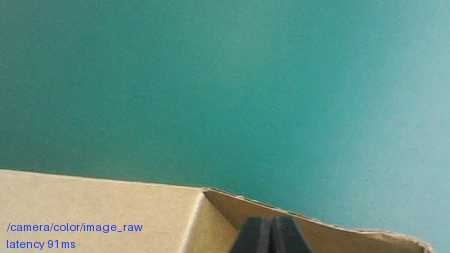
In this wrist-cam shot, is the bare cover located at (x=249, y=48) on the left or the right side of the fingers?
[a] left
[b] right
a

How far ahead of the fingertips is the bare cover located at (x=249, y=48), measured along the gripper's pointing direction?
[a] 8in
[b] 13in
b

